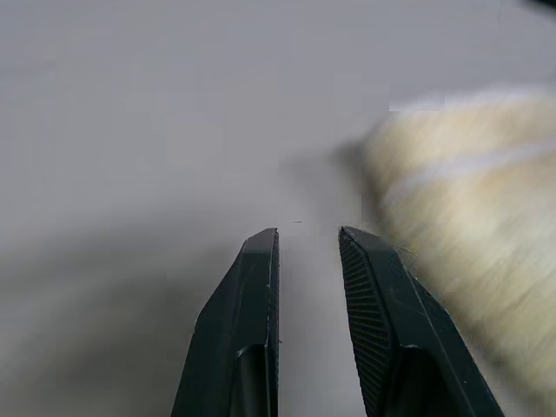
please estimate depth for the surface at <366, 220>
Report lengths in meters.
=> 0.147
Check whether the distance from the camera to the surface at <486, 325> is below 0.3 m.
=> yes
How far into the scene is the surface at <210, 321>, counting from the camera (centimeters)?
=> 6.4
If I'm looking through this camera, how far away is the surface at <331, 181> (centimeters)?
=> 16.5
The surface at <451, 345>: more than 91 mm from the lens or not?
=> no
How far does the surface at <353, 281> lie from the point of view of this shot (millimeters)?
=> 81
